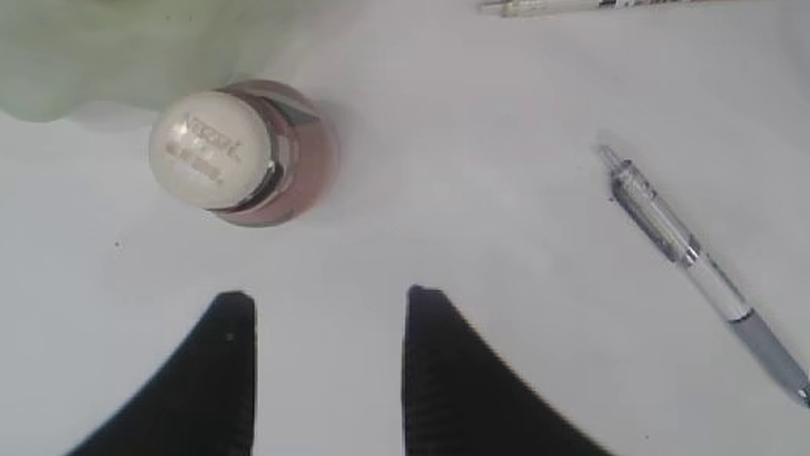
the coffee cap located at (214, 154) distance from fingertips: 91 millimeters.
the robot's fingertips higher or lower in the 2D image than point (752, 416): Higher.
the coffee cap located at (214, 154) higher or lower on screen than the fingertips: Higher.
